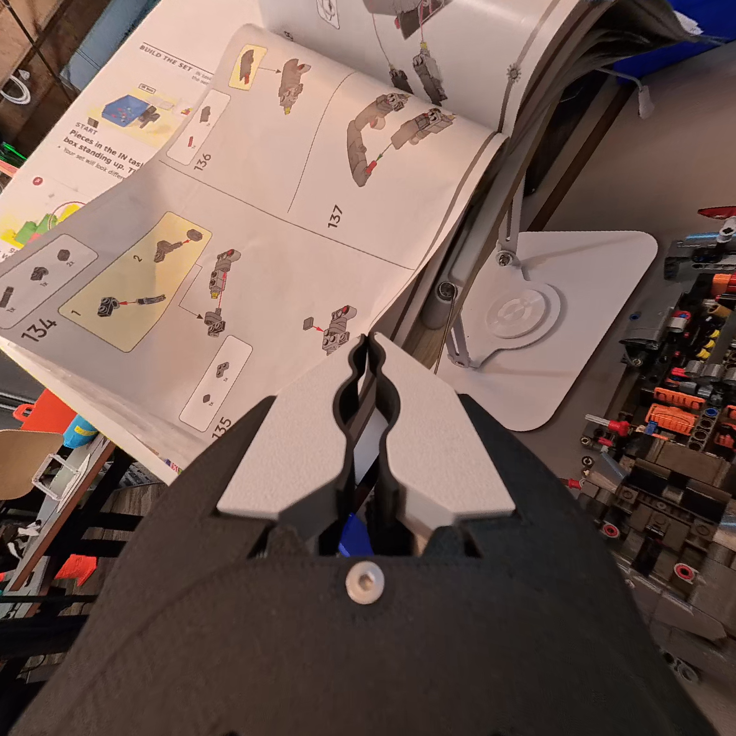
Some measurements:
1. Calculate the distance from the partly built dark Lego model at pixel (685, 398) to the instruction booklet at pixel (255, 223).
28.5 cm
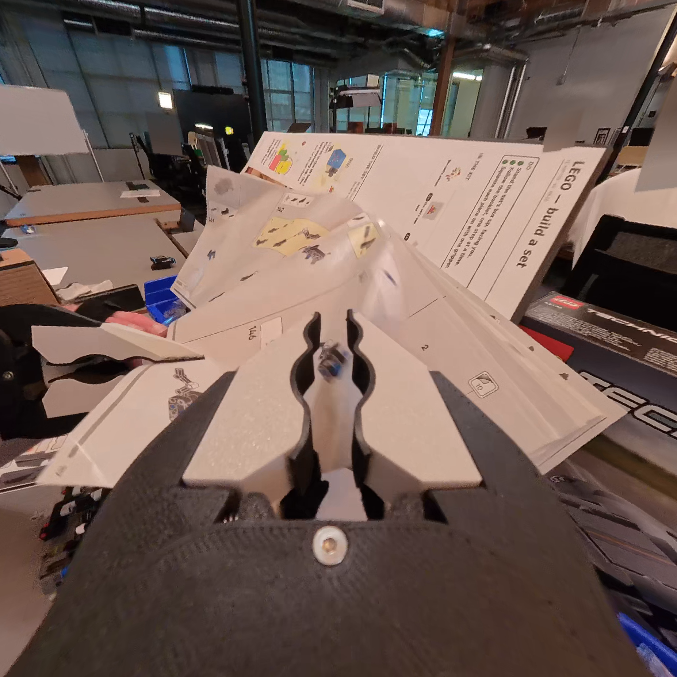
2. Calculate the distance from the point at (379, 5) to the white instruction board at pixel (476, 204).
626.3 cm
